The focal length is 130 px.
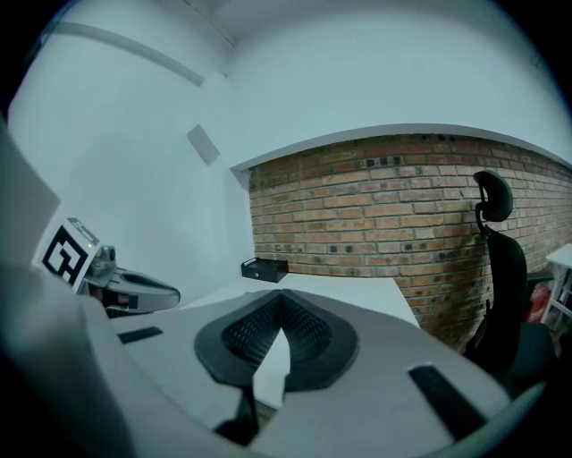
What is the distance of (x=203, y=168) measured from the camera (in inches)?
28.53

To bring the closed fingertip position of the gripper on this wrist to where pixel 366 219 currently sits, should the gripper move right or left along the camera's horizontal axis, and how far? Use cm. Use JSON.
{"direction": "right", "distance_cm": 39.7}

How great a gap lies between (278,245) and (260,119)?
731 mm

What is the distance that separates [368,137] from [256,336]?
0.821m

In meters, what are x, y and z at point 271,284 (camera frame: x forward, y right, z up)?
(0.638, -0.068, -0.301)

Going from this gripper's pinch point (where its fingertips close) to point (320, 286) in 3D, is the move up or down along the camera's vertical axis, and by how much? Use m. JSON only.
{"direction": "down", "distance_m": 0.231}

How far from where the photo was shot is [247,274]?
2.405 feet

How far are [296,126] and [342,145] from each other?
25.6 cm

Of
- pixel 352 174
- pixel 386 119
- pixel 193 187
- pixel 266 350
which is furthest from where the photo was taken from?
pixel 193 187

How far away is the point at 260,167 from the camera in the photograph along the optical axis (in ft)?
2.729

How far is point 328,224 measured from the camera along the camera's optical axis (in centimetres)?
66.7

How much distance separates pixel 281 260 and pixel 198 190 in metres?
0.644

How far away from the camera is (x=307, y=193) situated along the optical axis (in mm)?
710

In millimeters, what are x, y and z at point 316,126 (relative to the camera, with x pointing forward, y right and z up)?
(511, 141, 433)

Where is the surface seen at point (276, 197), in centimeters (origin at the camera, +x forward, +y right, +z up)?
(79.3, -4.9, 16.4)

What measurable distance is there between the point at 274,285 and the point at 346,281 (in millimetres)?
349

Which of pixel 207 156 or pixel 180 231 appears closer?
pixel 180 231

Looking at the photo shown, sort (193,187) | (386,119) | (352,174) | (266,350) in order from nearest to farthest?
(266,350) < (386,119) < (352,174) < (193,187)

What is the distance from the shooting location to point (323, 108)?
486 mm

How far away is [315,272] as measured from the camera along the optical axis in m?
0.706

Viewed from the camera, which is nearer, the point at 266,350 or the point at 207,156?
the point at 266,350

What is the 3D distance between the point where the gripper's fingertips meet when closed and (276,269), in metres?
0.583

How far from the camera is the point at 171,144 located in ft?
1.763

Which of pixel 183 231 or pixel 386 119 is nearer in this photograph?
pixel 386 119

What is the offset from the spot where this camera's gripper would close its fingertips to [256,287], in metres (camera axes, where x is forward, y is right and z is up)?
(0.507, -0.129, -0.253)

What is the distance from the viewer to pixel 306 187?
0.711m

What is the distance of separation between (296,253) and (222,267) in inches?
16.27
